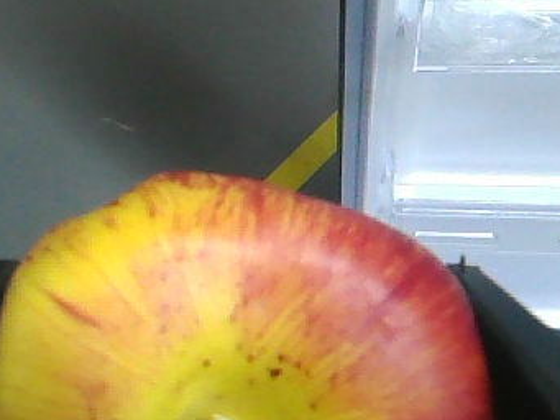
In terms of depth, which comes first from the camera: the surface at (529, 332) or the surface at (55, 136)?
Answer: the surface at (529, 332)
What's the straight distance from the surface at (436, 271) over to the surface at (537, 410)?
Answer: 2.3 centimetres
Could you check which is nearer to the camera, the surface at (557, 373) or the surface at (526, 56)?
Answer: the surface at (557, 373)
Say how much deeper the surface at (470, 136) sits than the surface at (436, 271).
Answer: 65.9 centimetres
Estimate how far from the lens the surface at (537, 410) is.
Answer: 8.6 centimetres
Estimate the real-world distance between the surface at (526, 56) and the surface at (470, 136).
Answer: 21.3 centimetres
I'm wondering how far the surface at (557, 373) is from the surface at (529, 332).
Answer: 1.0 centimetres
